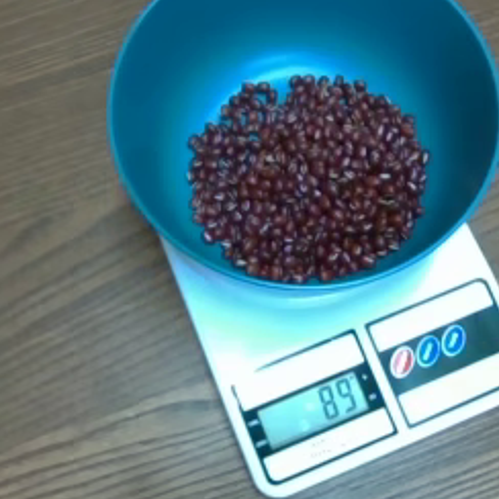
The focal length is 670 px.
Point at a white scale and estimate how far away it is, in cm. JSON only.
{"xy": [373, 373], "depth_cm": 33.2}
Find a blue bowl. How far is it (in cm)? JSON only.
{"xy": [303, 107], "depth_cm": 34.4}
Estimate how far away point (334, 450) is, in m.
0.32
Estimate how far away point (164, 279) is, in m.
0.37
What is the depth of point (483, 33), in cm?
41.1
